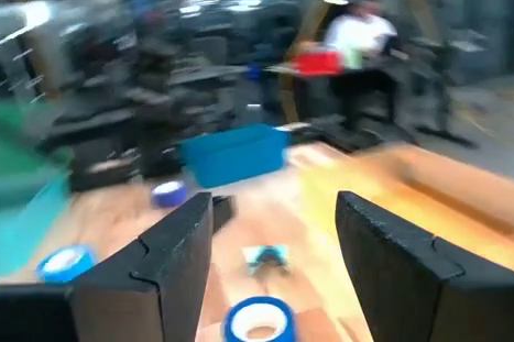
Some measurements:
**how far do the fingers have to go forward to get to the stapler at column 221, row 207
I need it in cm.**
35.8 centimeters

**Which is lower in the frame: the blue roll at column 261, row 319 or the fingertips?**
The blue roll at column 261, row 319

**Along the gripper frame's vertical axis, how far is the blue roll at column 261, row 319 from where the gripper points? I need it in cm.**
Down by 21.0 centimeters

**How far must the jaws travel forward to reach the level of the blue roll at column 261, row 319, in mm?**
154 millimeters

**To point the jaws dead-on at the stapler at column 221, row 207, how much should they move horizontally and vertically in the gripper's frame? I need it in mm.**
Left by 46 millimeters, down by 212 millimeters

